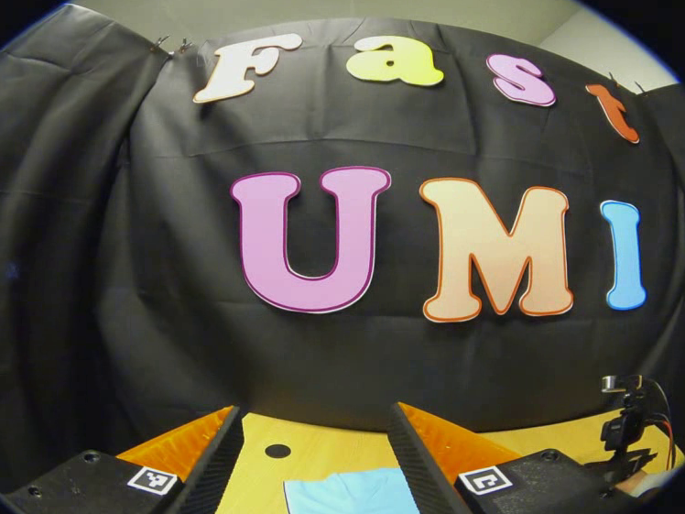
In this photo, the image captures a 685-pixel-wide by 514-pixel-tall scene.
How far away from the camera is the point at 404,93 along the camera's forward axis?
0.591 meters

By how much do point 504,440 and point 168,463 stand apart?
65.1cm

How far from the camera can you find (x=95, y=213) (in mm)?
551

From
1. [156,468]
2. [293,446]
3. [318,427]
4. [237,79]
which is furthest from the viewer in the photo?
[237,79]

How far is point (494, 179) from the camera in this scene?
1.719ft

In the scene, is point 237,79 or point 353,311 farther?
point 237,79

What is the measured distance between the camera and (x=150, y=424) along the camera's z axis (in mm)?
534

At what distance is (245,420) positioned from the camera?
1.796 ft

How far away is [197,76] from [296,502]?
1.205 meters

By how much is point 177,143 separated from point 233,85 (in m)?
0.244

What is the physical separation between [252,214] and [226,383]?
43.5 cm

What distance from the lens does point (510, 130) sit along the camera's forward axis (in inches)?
21.16

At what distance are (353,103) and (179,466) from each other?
724 millimetres

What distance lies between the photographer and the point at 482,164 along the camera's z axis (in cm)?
53.9

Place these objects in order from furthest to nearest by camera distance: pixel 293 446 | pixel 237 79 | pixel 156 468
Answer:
pixel 237 79 > pixel 293 446 > pixel 156 468

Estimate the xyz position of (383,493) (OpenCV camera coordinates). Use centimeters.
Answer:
(7.6, 41.7, 31.4)

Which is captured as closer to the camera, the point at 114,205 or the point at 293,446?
the point at 293,446

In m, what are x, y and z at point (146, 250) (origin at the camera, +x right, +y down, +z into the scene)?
(-0.460, -0.028, 0.583)

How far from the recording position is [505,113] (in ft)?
1.795

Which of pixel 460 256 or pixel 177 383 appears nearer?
pixel 460 256

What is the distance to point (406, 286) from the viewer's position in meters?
0.511

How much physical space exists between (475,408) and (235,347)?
1.743 ft

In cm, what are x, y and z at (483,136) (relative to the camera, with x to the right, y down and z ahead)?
(32.0, -31.1, 55.5)
